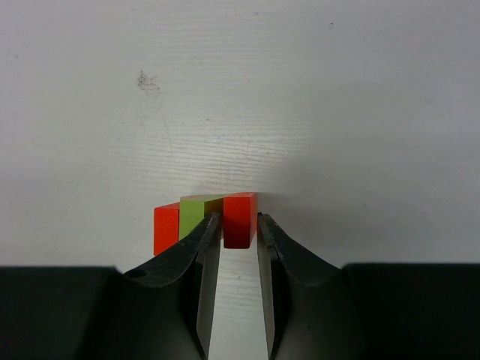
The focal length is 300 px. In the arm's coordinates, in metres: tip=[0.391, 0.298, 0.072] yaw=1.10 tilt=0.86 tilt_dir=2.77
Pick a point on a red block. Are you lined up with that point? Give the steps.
Red block: at (240, 217)
Where the gripper would land if lowered straight down: (237, 220)
Error right in the picture ≈ 0.002 m
Error up in the picture ≈ 0.002 m
Picture right, in the arm's axes = (cos(yaw), sin(yaw)) = (cos(1.10), sin(1.10)) = (0.454, 0.891)
Picture up, in the arm's axes = (-sin(yaw), cos(yaw)) = (-0.891, 0.454)
Move = error right × picture right + error up × picture up = 0.002 × (0.454, 0.891) + 0.002 × (-0.891, 0.454) = (-0.001, 0.003) m
New position = tip + move = (0.391, 0.298) + (-0.001, 0.003) = (0.390, 0.301) m
Length of the move = √((-0.001)² + 0.003²) = 0.003 m
Lined up (within 0.02 m)? 0.003 < 0.02, so yes
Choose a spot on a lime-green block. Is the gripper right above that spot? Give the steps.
Lime-green block: at (196, 214)
Where the gripper would land if lowered straight down: (237, 220)
Error right in the picture ≈ -0.018 m
Error up in the picture ≈ 0.004 m
Picture right, in the arm's axes = (cos(yaw), sin(yaw)) = (cos(1.10), sin(1.10)) = (0.454, 0.891)
Picture up, in the arm's axes = (-sin(yaw), cos(yaw)) = (-0.891, 0.454)
Move = error right × picture right + error up × picture up = -0.018 × (0.454, 0.891) + 0.004 × (-0.891, 0.454) = (-0.012, -0.014) m
New position = tip + move = (0.391, 0.298) + (-0.012, -0.014) = (0.379, 0.284) m
Length of the move = √((-0.012)² + (-0.014)²) = 0.018 m
Lined up (within 0.02 m)? 0.018 < 0.02, so yes
